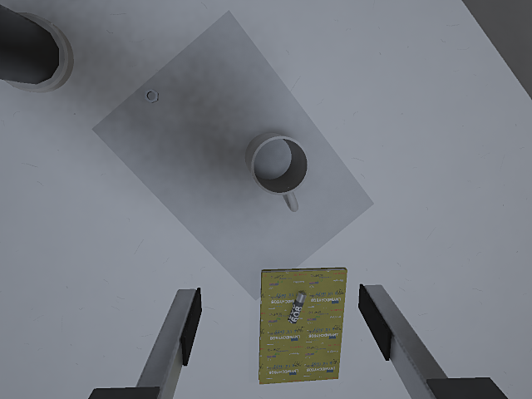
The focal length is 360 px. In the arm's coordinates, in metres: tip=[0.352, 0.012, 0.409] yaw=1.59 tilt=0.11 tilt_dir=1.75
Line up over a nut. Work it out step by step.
Nut: at (146, 96)
Where the gripper would land: (238, 176)
Offset right in the image ≈ -0.117 m
Offset up in the image ≈ 0.112 m
Image right, in the arm's axes = (cos(yaw), sin(yaw)) = (cos(1.59), sin(1.59)) = (-0.019, 1.000)
Image up, in the arm's axes = (-sin(yaw), cos(yaw)) = (-1.000, -0.019)
Move = offset right × image right + offset up × image up = -0.117 × (-0.019, 1.000) + 0.112 × (-1.000, -0.019) = (-0.110, -0.119) m
Target = tip + move = (0.352, 0.012) + (-0.110, -0.119) = (0.242, -0.107) m
Length of the move = √((-0.110)² + (-0.119)²) = 0.162 m
Lined up to begin with (within 0.02 m)? 0.162 ≥ 0.02, so no
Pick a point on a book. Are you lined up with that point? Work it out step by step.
Book: at (312, 327)
Where the gripper would land: (238, 176)
Offset right in the image ≈ 0.111 m
Offset up in the image ≈ -0.246 m
Image right, in the arm's axes = (cos(yaw), sin(yaw)) = (cos(1.59), sin(1.59)) = (-0.019, 1.000)
Image up, in the arm's axes = (-sin(yaw), cos(yaw)) = (-1.000, -0.019)
Move = offset right × image right + offset up × image up = 0.111 × (-0.019, 1.000) + (-0.246) × (-1.000, -0.019) = (0.244, 0.116) m
Target = tip + move = (0.352, 0.012) + (0.244, 0.116) = (0.596, 0.128) m
Length of the move = √(0.244² + 0.116²) = 0.270 m
Lined up (within 0.02 m)? 0.270 ≥ 0.02, so no
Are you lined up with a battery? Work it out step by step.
Battery: at (297, 307)
Where the gripper would land: (238, 176)
Offset right in the image ≈ 0.082 m
Offset up in the image ≈ -0.200 m
Image right, in the arm's axes = (cos(yaw), sin(yaw)) = (cos(1.59), sin(1.59)) = (-0.019, 1.000)
Image up, in the arm's axes = (-sin(yaw), cos(yaw)) = (-1.000, -0.019)
Move = offset right × image right + offset up × image up = 0.082 × (-0.019, 1.000) + (-0.200) × (-1.000, -0.019) = (0.198, 0.086) m
Target = tip + move = (0.352, 0.012) + (0.198, 0.086) = (0.550, 0.098) m
Length of the move = √(0.198² + 0.086²) = 0.216 m
Lined up (within 0.02 m)? 0.216 ≥ 0.02, so no
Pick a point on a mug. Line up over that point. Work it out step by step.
Mug: at (278, 165)
Where the gripper would land: (238, 176)
Offset right in the image ≈ 0.057 m
Offset up in the image ≈ 0.015 m
Image right, in the arm's axes = (cos(yaw), sin(yaw)) = (cos(1.59), sin(1.59)) = (-0.019, 1.000)
Image up, in the arm's axes = (-sin(yaw), cos(yaw)) = (-1.000, -0.019)
Move = offset right × image right + offset up × image up = 0.057 × (-0.019, 1.000) + 0.015 × (-1.000, -0.019) = (-0.016, 0.057) m
Target = tip + move = (0.352, 0.012) + (-0.016, 0.057) = (0.336, 0.069) m
Length of the move = √((-0.016)² + 0.057²) = 0.059 m
Lined up to begin with (within 0.02 m)? 0.059 ≥ 0.02, so no
